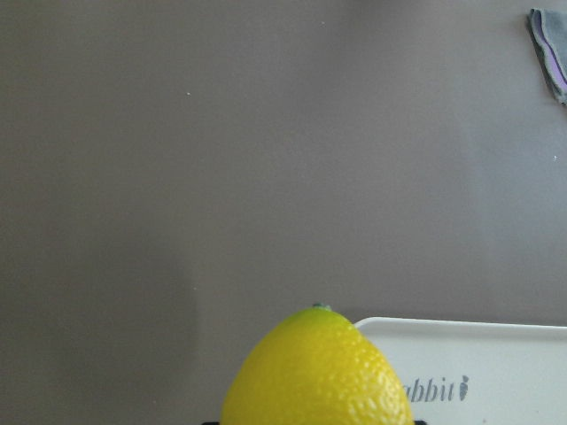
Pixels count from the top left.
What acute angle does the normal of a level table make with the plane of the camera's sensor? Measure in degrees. 61
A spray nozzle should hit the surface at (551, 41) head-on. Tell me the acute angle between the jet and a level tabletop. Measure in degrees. 84
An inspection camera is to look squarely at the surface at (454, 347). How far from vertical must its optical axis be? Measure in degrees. 1
